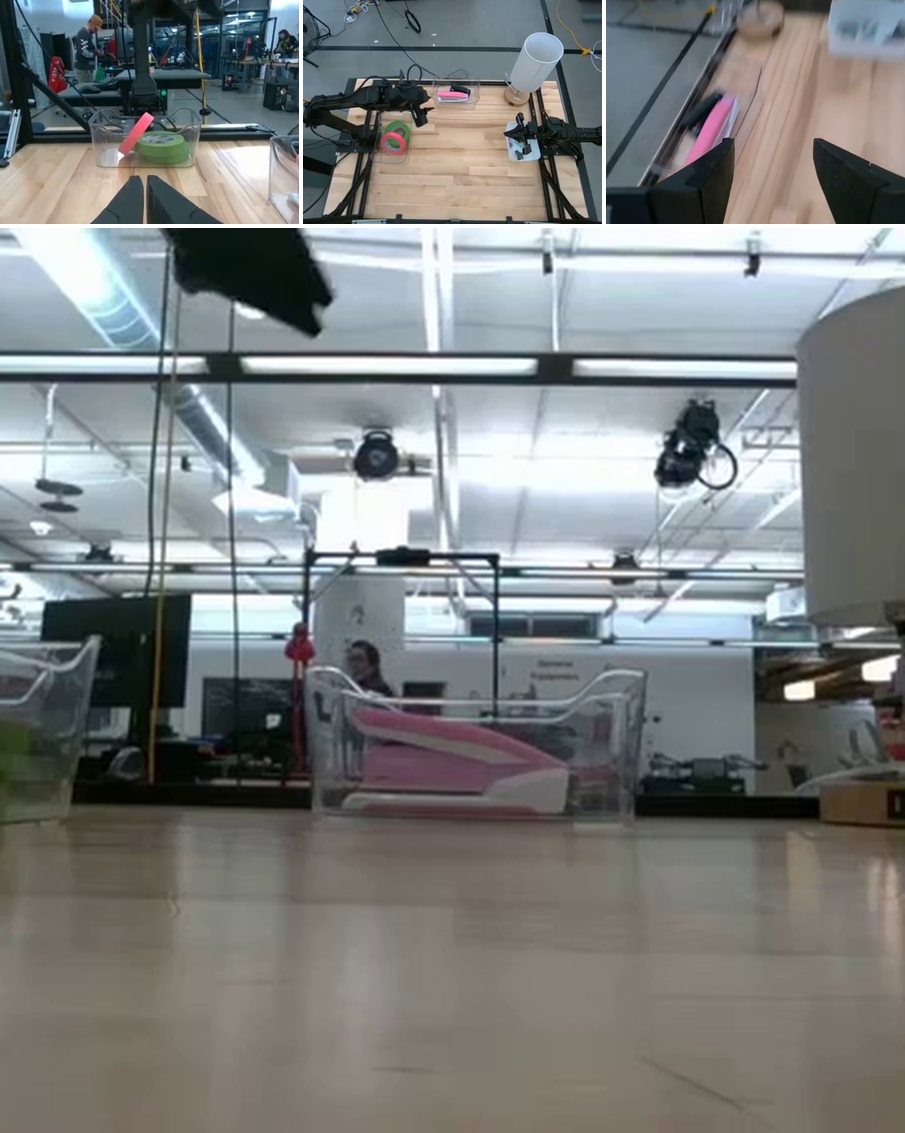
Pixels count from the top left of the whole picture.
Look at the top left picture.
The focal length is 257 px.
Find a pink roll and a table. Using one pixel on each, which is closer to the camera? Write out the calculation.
Pink roll: at (135, 134), depth ≈ 57.2 cm
Table: at (51, 196), depth ≈ 48.4 cm
Comparison: 48.4 < 57.2
Answer: table
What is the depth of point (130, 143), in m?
0.574
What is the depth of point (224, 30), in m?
5.143
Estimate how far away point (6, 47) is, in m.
0.693
